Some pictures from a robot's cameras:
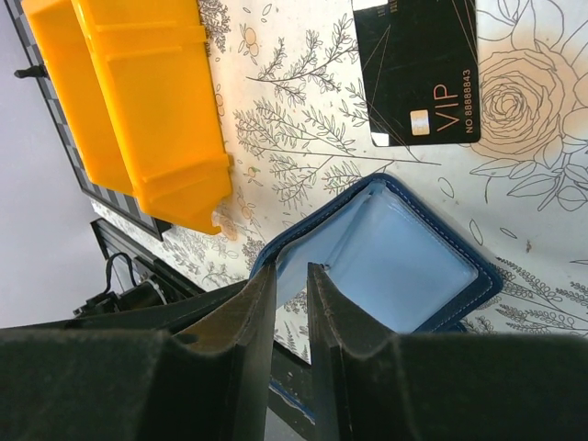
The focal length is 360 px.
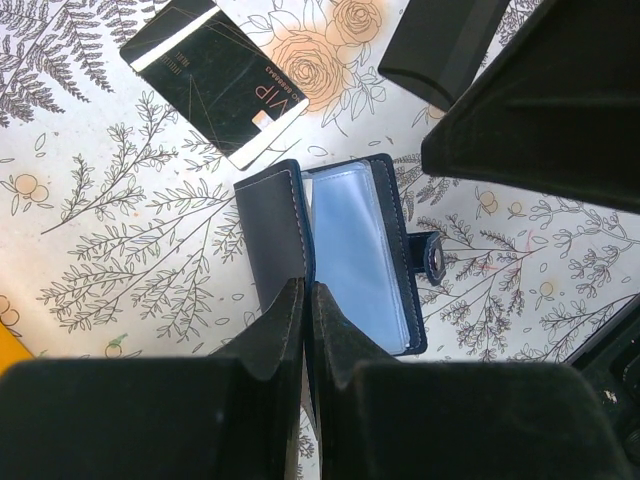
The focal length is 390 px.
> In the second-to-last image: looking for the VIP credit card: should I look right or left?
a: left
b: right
b
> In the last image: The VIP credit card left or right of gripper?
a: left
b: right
a
